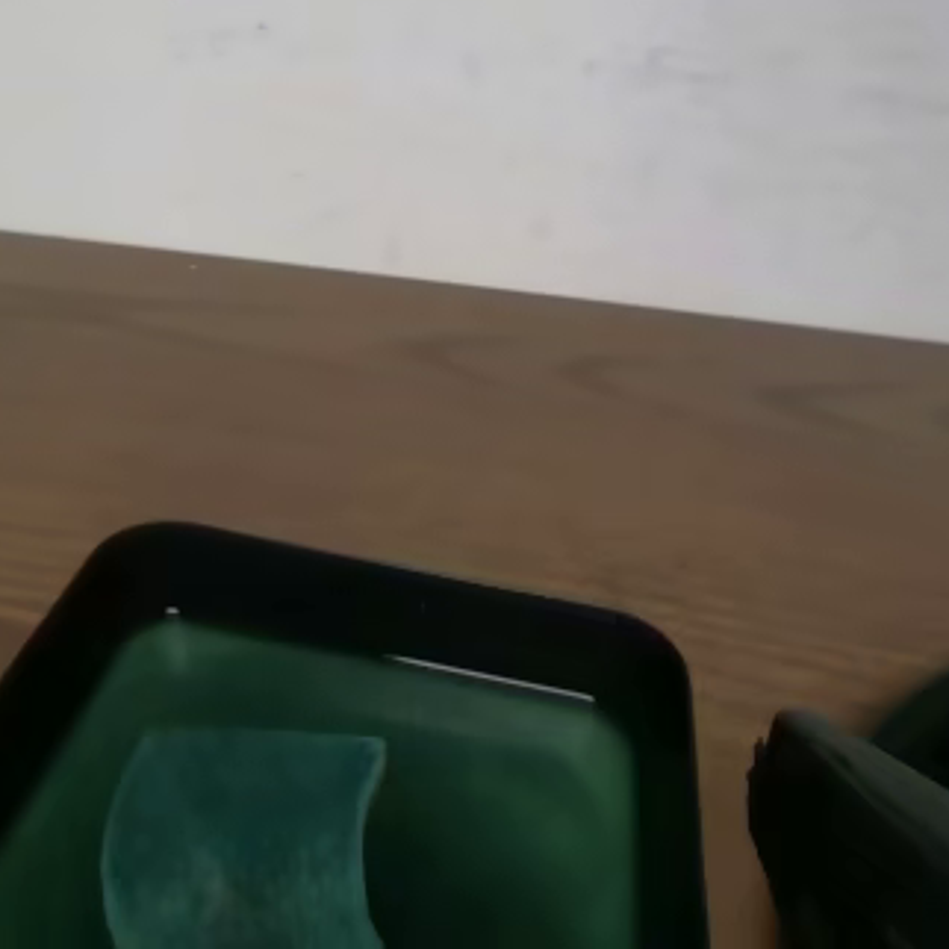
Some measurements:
**how much further forward from fingertips to the dark-green rectangular tray at (652, 744)
(Unit: centimetres) Round it. Answer in JSON.**
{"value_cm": 15}

**Operator check: the dark-green rectangular tray at (652, 744) left or right of TCP? Answer in JSON.**
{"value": "right"}

